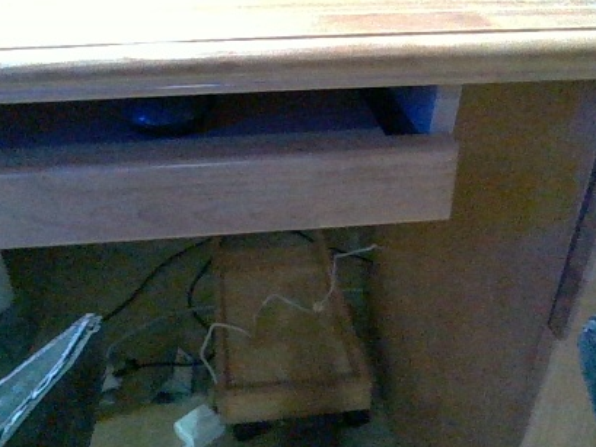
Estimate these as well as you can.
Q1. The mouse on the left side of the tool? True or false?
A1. true

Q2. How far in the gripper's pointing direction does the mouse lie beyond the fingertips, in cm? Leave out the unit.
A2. 21.2

